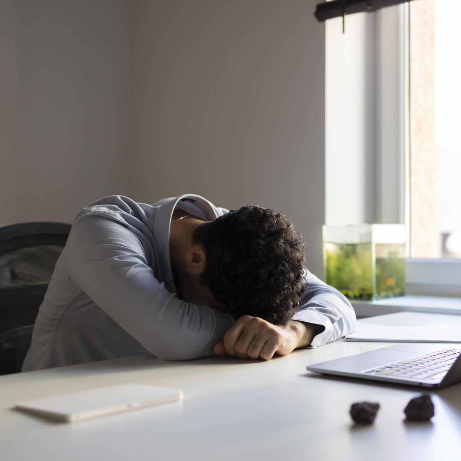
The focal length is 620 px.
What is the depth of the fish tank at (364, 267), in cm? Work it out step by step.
Edges: (323, 257), (405, 257)
Actual size: about 26.8 cm
Size in the image = 405 - 323 = 82 px
Distance from the camera = focal length * actual size / size in the image = 620 * 26.8 / 82 = 202.6 cm
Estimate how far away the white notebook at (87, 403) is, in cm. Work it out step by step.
Edges: (33, 414), (177, 389)
Actual size: about 16.8 cm
Size in the image = sqrt((177 - 33)^2 + (414 - 389)^2) = 146 px
Distance from the camera = focal length * actual size / size in the image = 620 * 16.8 / 146 = 71.3 cm
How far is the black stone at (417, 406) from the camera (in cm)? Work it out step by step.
Edges: (403, 410), (434, 410)
Actual size: about 3.2 cm
Size in the image = 434 - 403 = 31 px
Distance from the camera = focal length * actual size / size in the image = 620 * 3.2 / 31 = 64.0 cm
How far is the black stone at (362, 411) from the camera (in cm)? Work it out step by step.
Edges: (349, 410), (379, 409)
Actual size: about 3.1 cm
Size in the image = sqrt((379 - 349)^2 + (410 - 409)^2) = 30 px
Distance from the camera = focal length * actual size / size in the image = 620 * 3.1 / 30 = 64.1 cm
